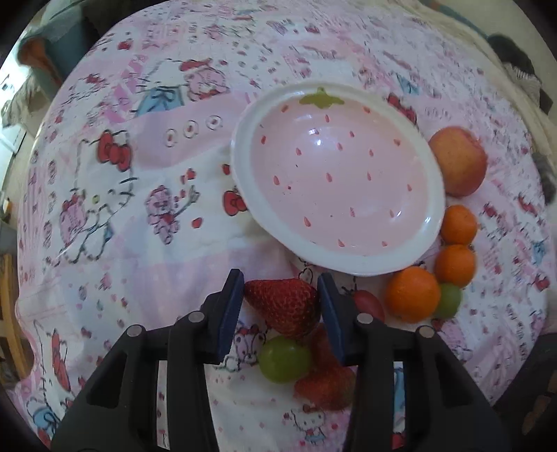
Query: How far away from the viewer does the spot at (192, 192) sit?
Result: Approx. 6.3 inches.
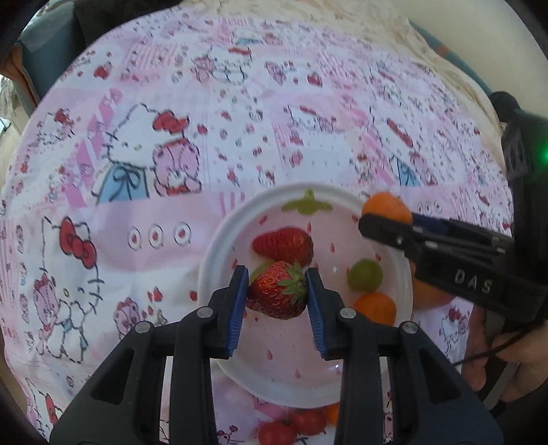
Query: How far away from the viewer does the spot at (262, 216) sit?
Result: Approx. 7.0 inches.
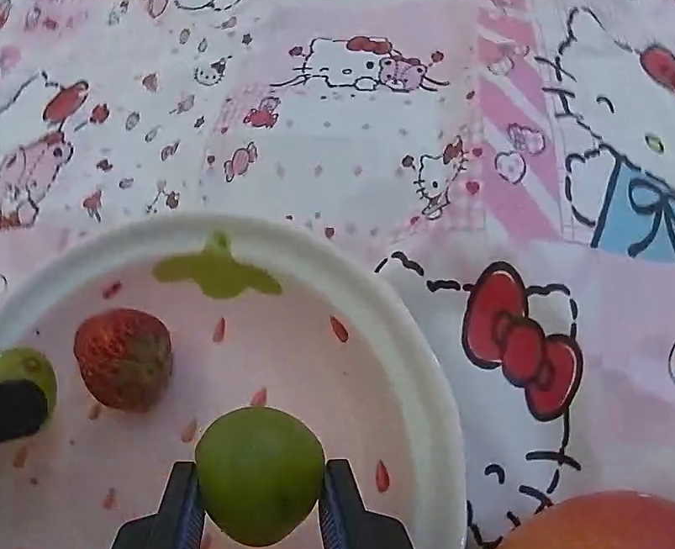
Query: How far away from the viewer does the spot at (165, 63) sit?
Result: Approx. 10.3 inches.
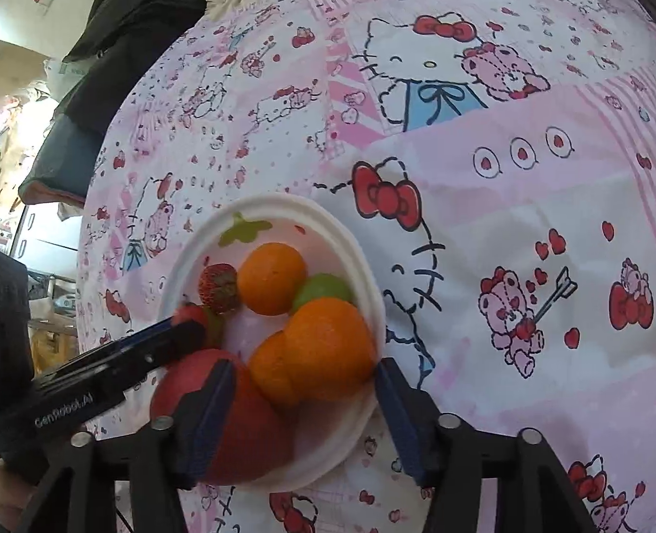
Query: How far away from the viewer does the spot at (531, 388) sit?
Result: Approx. 4.0 inches.
